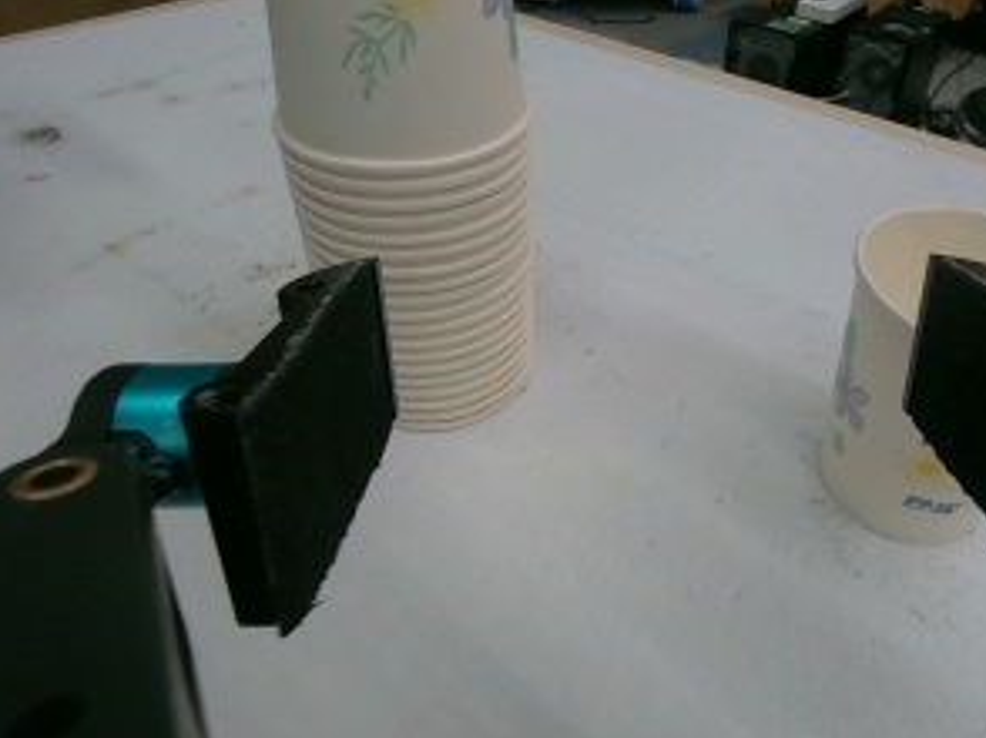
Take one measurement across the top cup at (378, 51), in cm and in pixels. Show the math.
True size ≈ 6.0 cm
Edge pixels: (273, 51), (514, 51)
Size in the image = 514 - 273 = 241 px
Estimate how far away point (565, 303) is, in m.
0.303
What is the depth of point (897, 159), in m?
0.420
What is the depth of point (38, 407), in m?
0.248
